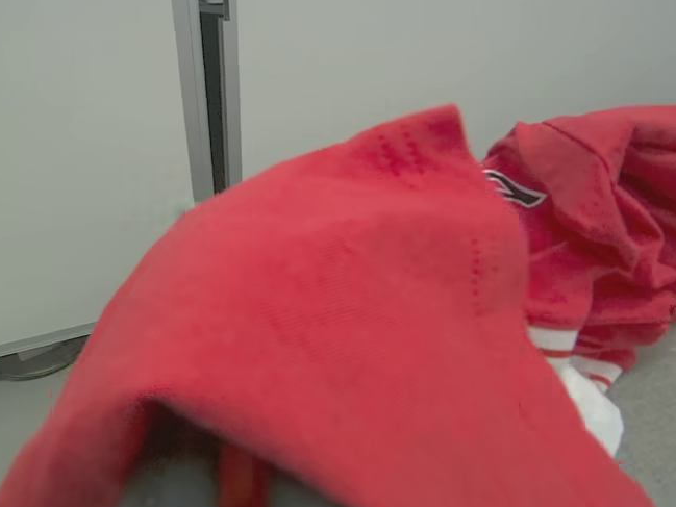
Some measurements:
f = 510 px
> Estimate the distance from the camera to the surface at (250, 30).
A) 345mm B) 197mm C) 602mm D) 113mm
C)
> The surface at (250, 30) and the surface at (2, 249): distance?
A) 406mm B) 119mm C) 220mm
A)
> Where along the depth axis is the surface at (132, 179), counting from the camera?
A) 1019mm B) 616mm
B)
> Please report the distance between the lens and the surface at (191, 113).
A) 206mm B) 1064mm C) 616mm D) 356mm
C)
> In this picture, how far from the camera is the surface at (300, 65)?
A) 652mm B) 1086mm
A)
